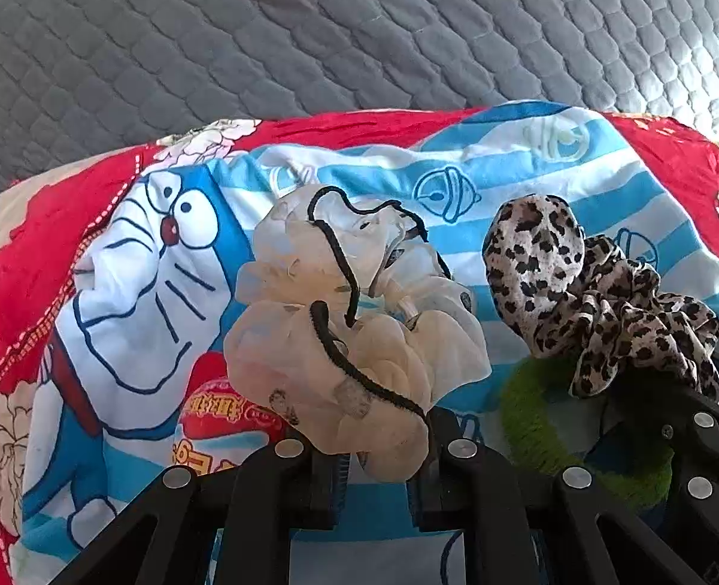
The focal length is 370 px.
### checking depth order, the sheer cream scrunchie near <350, 325> or the cartoon towel near <146, 302> nearer the camera? Tell me briefly.
Should be the sheer cream scrunchie.

### Identify the one closer to the camera: the spot at pixel <321, 6> or the spot at pixel <564, 267>. Tell me briefly.
The spot at pixel <564, 267>.

### The spot at pixel <399, 184> or the spot at pixel <591, 326>, farther from camera? Answer in a sentence.
The spot at pixel <399, 184> lies farther out.

### Roughly how far is the sheer cream scrunchie near <350, 325> from the spot at pixel <399, 184> in the actual scene? [millimetres] No need to be exact. Tell me briefly.
Straight line: 120 millimetres.

